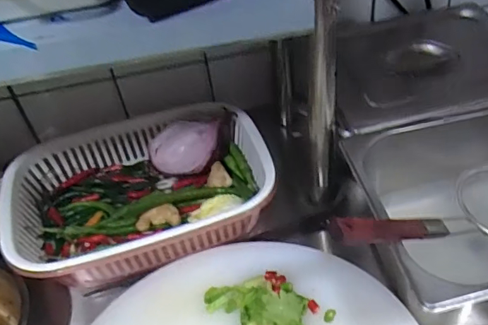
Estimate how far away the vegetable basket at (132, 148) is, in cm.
70.4
